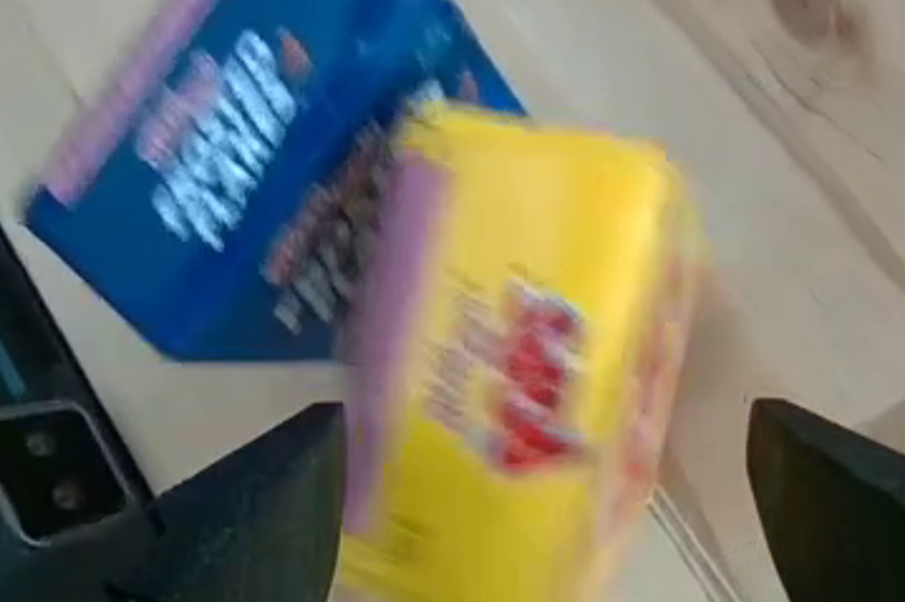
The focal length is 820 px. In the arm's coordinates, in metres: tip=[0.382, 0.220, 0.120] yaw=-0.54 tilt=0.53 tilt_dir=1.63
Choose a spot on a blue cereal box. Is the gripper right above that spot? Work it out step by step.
Blue cereal box: pixel (202, 207)
Spot straight below the gripper: (557, 431)
Offset right in the image ≈ -0.055 m
Offset up in the image ≈ 0.032 m
Image right, in the arm's axes = (cos(yaw), sin(yaw)) = (cos(-0.54), sin(-0.54)) = (0.858, -0.514)
Image up, in the arm's axes = (-sin(yaw), cos(yaw)) = (0.514, 0.858)
Move = offset right × image right + offset up × image up = -0.055 × (0.858, -0.514) + 0.032 × (0.514, 0.858) = (-0.031, 0.056) m
Goal = tip + move = (0.382, 0.220) + (-0.031, 0.056) = (0.351, 0.276) m
Distance to move = √((-0.031)² + 0.056²) = 0.064 m
Lined up (within 0.02 m)? 0.064 ≥ 0.02, so no
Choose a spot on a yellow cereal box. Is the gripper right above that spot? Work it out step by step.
Yellow cereal box: pixel (528, 293)
Spot straight below the gripper: (557, 431)
Offset right in the image ≈ -0.004 m
Offset up in the image ≈ 0.018 m
Image right, in the arm's axes = (cos(yaw), sin(yaw)) = (cos(-0.54), sin(-0.54)) = (0.858, -0.514)
Image up, in the arm's axes = (-sin(yaw), cos(yaw)) = (0.514, 0.858)
Move = offset right × image right + offset up × image up = -0.004 × (0.858, -0.514) + 0.018 × (0.514, 0.858) = (0.006, 0.017) m
Goal = tip + move = (0.382, 0.220) + (0.006, 0.017) = (0.388, 0.237) m
Distance to move = √(0.006² + 0.017²) = 0.018 m
Lined up (within 0.02 m)? 0.018 < 0.02, so yes
